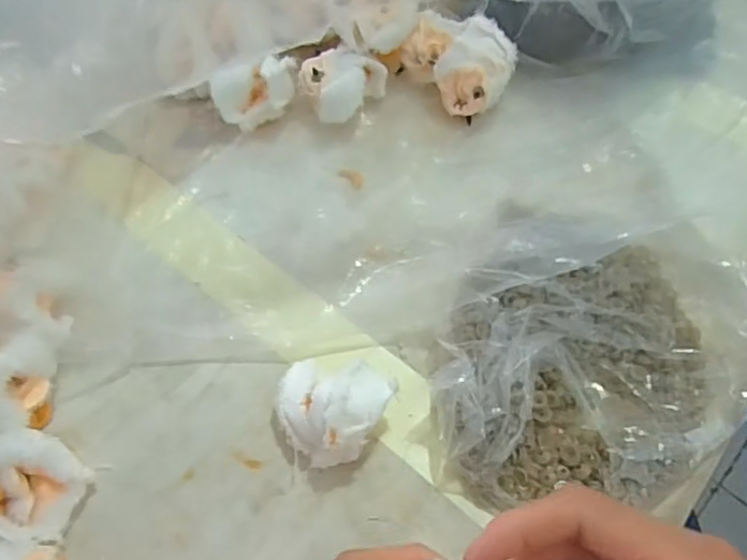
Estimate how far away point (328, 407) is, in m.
0.296
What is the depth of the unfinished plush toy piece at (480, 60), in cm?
43.7
